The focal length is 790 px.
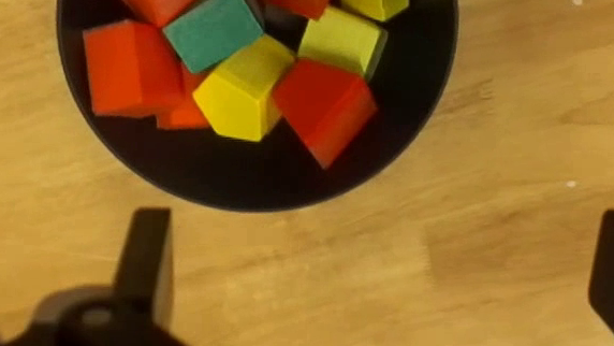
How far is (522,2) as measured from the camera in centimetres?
40.3

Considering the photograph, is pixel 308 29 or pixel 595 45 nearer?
pixel 308 29

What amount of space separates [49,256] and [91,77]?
0.15 metres

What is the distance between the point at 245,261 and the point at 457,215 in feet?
0.41

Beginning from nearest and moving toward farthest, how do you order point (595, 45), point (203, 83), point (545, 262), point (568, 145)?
point (203, 83), point (595, 45), point (568, 145), point (545, 262)

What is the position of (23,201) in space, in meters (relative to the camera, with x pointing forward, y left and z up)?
(0.439, 0.162, -0.016)

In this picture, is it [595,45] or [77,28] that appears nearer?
[77,28]

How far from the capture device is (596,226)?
18.48 inches

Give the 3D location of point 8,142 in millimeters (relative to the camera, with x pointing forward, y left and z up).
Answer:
(421, 164, 17)

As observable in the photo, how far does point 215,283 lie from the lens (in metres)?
0.47

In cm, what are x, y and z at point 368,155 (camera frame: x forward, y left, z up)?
(37.2, -2.8, 0.8)

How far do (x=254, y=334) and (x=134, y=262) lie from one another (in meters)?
0.37

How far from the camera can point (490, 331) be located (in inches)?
19.81

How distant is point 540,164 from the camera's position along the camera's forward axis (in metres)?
0.45

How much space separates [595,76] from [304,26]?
0.515 ft

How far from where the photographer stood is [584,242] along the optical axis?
47.5 centimetres

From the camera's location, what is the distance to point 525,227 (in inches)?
18.40

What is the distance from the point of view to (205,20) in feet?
1.15

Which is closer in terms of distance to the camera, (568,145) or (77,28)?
(77,28)

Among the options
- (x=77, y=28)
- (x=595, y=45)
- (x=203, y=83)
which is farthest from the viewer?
(x=595, y=45)

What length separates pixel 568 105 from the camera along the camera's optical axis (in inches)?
17.01

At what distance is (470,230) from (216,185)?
6.48 inches
